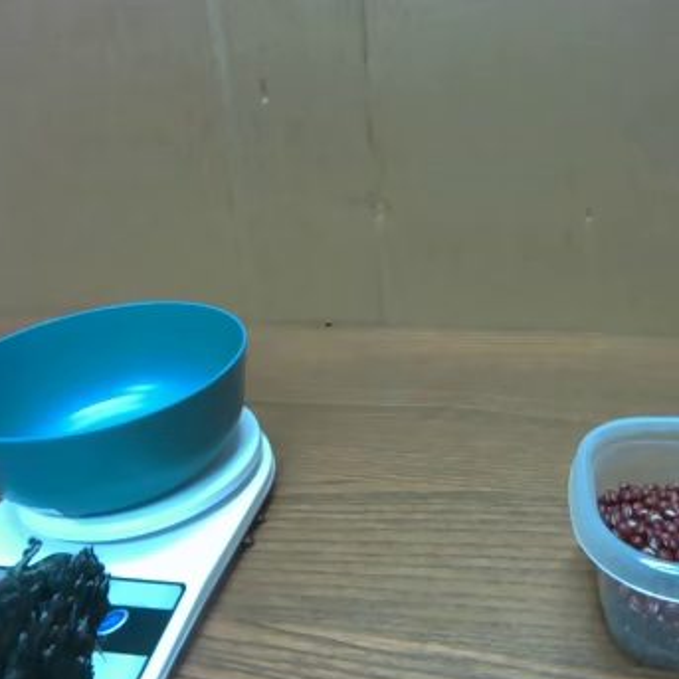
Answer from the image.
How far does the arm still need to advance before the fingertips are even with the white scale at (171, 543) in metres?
0.197
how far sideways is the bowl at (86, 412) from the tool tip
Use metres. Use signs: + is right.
-0.225
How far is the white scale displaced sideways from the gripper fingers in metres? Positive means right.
-0.136
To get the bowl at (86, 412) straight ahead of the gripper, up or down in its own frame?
down
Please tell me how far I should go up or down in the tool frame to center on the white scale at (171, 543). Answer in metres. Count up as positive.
-0.164
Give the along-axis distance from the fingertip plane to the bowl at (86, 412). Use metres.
0.297
